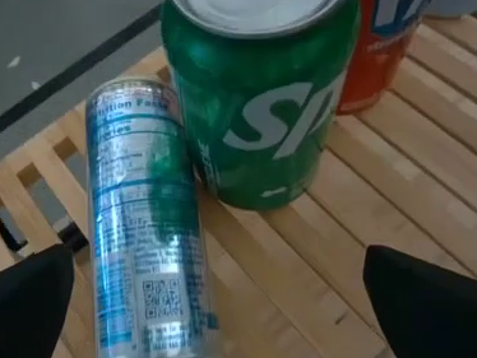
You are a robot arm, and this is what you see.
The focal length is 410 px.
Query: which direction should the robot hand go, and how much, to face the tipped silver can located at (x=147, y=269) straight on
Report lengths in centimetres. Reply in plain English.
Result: Needs 2.8 cm to the left and 2.9 cm down to point at the tipped silver can located at (x=147, y=269).
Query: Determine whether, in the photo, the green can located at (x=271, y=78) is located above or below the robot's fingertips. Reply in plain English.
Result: In the photo, the green can located at (x=271, y=78) is above the robot's fingertips.
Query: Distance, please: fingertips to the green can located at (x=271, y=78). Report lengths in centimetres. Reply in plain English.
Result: Roughly 5.5 cm.
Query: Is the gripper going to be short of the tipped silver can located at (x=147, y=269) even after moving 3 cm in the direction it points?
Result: yes
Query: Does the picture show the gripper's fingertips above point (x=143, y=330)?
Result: Yes.
